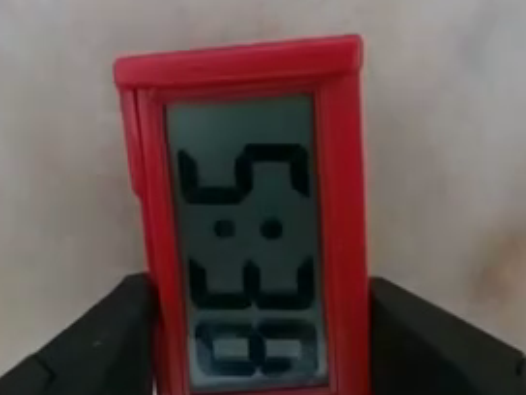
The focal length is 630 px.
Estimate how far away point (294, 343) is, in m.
0.094
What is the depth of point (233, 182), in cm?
9.0
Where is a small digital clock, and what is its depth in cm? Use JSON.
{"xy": [244, 239], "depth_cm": 9.1}
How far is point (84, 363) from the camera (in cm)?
7.2
